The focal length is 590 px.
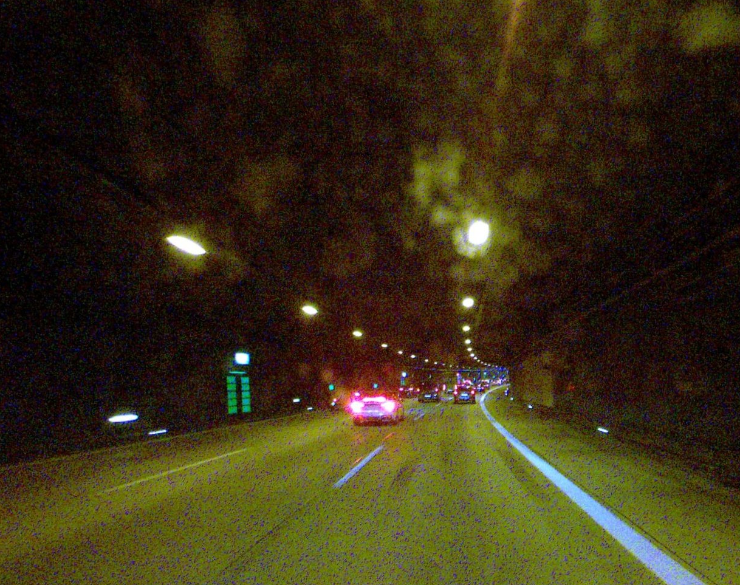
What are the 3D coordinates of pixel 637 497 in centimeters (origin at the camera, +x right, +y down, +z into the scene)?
(354, 265, 714)

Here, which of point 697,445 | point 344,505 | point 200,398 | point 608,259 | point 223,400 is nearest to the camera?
point 344,505

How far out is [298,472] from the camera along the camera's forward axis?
10390 millimetres

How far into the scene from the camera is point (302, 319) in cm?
2981

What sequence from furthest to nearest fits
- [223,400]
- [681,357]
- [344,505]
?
[223,400], [681,357], [344,505]

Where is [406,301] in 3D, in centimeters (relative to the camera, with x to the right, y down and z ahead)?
(163, 42, 2494)

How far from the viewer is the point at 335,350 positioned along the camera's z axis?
49302 mm

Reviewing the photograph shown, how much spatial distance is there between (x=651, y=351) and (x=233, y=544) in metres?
13.1

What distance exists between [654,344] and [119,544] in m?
13.7

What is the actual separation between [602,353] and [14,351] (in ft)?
58.5

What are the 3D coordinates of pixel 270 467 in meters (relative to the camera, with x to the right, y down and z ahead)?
(-1.88, 3.31, 11.17)

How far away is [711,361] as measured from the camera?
1149 cm

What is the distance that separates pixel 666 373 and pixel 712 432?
9.12 feet

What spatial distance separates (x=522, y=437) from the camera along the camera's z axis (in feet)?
53.7

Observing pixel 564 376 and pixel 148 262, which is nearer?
pixel 148 262

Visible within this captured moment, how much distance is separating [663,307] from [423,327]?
71.3 feet

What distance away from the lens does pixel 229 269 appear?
17.5 metres

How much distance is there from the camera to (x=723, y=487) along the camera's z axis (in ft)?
25.1

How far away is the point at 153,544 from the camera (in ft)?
19.0

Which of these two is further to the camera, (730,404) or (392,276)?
(392,276)

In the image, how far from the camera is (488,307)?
27.6 m

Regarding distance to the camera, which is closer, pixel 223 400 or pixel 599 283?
pixel 599 283

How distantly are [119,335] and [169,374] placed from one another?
3.27 m
